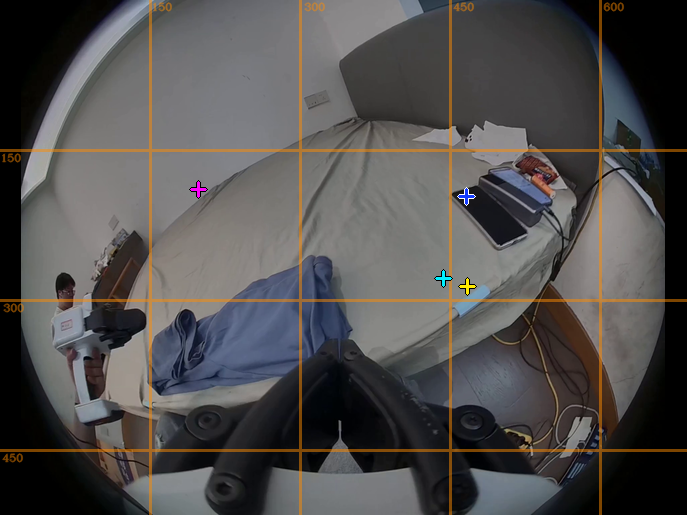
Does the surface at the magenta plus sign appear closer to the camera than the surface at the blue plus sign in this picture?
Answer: No
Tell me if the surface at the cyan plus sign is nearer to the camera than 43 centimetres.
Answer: Yes
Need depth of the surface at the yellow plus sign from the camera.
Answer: About 20.9 centimetres
